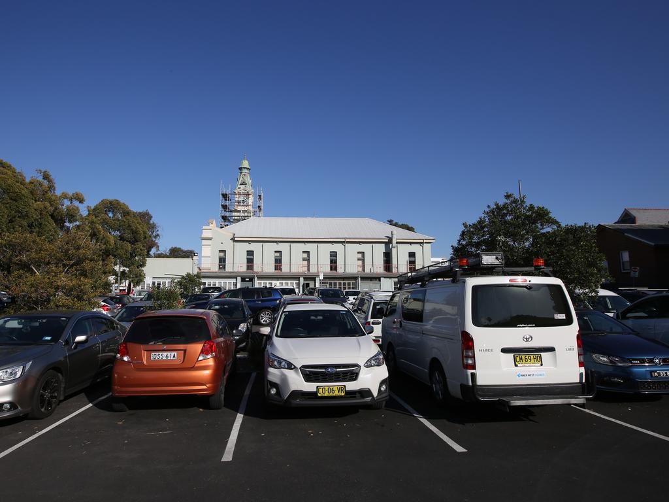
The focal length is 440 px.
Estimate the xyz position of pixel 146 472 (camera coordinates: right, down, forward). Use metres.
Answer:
(-2.01, 2.36, 4.69)

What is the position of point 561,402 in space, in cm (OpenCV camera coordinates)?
(304, 204, 588)

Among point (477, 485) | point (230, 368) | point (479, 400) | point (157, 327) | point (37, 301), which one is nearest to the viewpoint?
point (477, 485)

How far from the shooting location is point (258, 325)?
17609mm

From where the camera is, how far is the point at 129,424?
638 cm

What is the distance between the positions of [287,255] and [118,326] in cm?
3964

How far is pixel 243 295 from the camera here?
2106 cm

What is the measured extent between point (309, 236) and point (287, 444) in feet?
146

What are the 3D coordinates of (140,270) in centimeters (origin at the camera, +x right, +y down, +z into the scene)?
(-1984, 204, 4491)

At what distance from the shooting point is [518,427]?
611cm

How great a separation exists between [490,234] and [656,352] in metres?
11.1

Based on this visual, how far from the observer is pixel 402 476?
453cm

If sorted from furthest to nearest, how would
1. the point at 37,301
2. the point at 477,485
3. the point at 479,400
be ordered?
the point at 37,301
the point at 479,400
the point at 477,485

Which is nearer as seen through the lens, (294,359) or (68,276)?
(294,359)

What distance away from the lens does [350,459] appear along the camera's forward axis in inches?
196

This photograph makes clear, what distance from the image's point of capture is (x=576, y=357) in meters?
6.12

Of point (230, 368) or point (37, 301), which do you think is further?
point (37, 301)

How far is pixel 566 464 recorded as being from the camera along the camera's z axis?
480 cm

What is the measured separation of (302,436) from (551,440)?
3194mm

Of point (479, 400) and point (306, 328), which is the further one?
point (306, 328)

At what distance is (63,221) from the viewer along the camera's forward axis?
3027 centimetres

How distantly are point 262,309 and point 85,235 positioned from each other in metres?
7.08

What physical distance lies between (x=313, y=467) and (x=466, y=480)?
5.28ft
